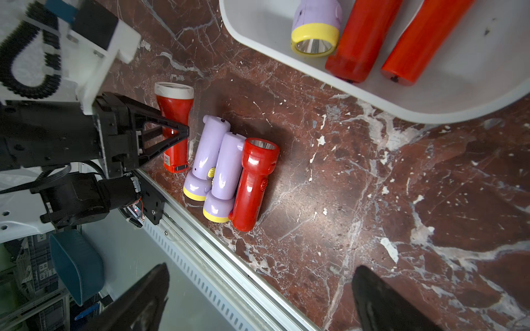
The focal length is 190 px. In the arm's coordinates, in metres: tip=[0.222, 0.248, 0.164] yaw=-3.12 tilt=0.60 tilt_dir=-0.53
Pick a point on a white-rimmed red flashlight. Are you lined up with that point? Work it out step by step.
White-rimmed red flashlight: at (173, 112)
Where the gripper would land if lowered straight down: (324, 191)
Error right in the picture ≈ -0.185 m
Error up in the picture ≈ 0.090 m
Picture right, in the arm's axes = (cos(yaw), sin(yaw)) = (cos(-3.12), sin(-3.12)) = (-1.000, -0.022)
Picture up, in the arm's axes = (-sin(yaw), cos(yaw)) = (0.022, -1.000)
Move = error right × picture right + error up × picture up = -0.185 × (-1.000, -0.022) + 0.090 × (0.022, -1.000) = (0.187, -0.086) m
New position = tip + move = (0.222, 0.248) + (0.187, -0.086) = (0.409, 0.162) m
Length of the move = √(0.187² + (-0.086)²) = 0.206 m
Lined up (within 0.02 m)? 0.206 ≥ 0.02, so no
